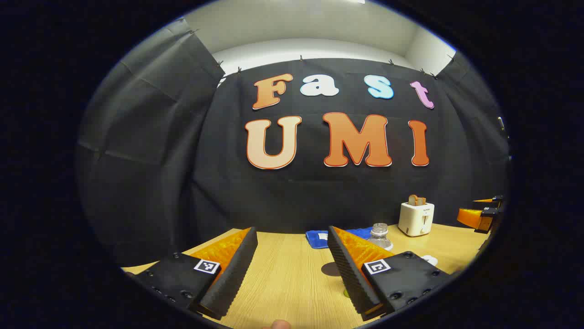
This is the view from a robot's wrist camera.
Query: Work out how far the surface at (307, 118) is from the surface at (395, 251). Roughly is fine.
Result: 82 centimetres
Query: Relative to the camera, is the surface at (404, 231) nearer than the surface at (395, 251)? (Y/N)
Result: N
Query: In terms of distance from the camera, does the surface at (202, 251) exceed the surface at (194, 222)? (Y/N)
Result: N
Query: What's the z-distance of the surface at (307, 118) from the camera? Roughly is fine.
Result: 74 centimetres
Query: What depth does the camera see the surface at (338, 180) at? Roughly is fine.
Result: 70 centimetres
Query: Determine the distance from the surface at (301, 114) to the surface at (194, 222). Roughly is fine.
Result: 95 centimetres
